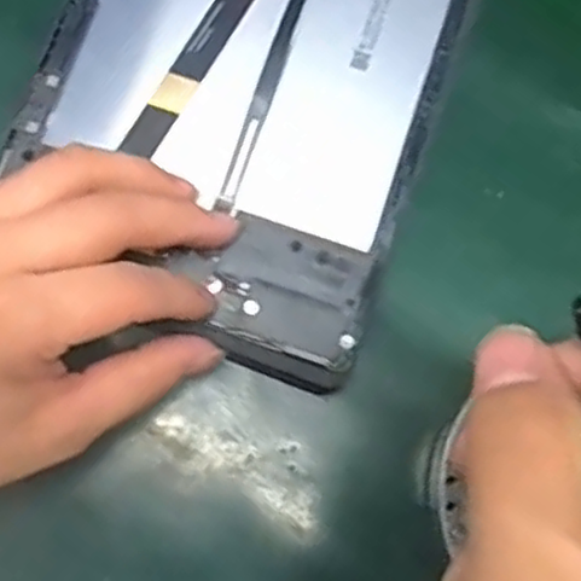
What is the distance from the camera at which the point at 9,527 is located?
32.1 centimetres

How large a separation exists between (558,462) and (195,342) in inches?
6.49

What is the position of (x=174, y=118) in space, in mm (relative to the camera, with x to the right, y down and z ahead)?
(-45, -67, 329)

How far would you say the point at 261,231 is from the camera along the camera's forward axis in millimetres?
319

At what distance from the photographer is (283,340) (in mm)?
312

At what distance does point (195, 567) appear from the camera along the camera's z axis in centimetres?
31.9

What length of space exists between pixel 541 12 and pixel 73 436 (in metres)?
0.281

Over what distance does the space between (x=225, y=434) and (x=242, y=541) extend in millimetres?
39

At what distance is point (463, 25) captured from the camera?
34.6 centimetres

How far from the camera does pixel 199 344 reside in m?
0.309

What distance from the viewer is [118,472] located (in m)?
0.323

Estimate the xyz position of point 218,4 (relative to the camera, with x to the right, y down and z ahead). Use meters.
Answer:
(-0.029, -0.114, 0.337)

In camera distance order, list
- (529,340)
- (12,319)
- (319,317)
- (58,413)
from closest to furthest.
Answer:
(529,340)
(12,319)
(58,413)
(319,317)

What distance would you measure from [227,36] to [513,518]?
23.1 cm

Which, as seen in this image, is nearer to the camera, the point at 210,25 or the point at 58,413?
the point at 58,413

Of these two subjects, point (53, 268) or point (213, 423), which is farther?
point (213, 423)

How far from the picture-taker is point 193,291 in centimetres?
29.3

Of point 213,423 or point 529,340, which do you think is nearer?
point 529,340

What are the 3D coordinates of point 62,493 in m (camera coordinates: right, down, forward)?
(-0.087, 0.077, 0.324)

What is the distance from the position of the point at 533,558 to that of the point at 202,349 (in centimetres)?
16.4

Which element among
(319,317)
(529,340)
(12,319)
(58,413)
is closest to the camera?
(529,340)

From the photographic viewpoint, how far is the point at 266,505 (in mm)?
323

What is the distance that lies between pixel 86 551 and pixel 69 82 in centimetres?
18.0
